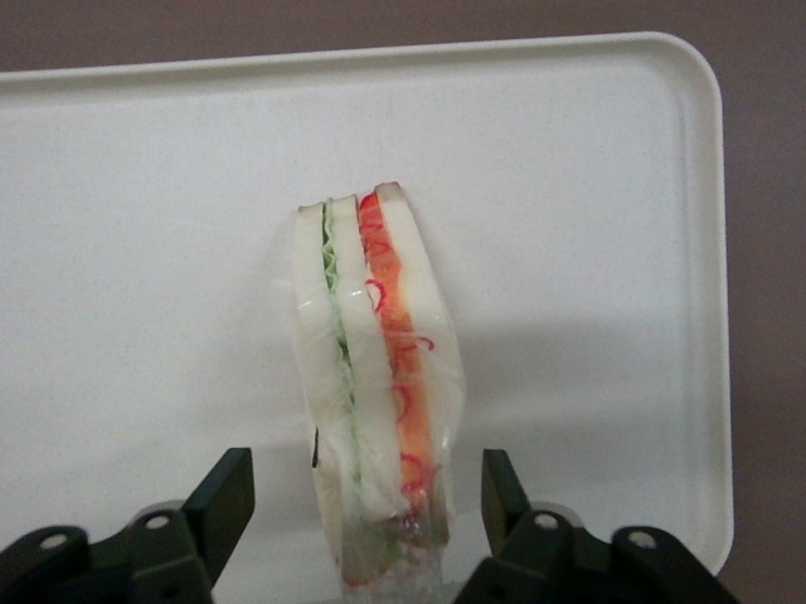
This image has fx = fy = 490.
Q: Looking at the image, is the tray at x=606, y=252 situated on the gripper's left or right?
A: Right
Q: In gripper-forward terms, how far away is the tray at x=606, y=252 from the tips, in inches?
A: Approx. 3.0 in
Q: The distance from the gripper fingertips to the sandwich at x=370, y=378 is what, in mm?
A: Approx. 32 mm
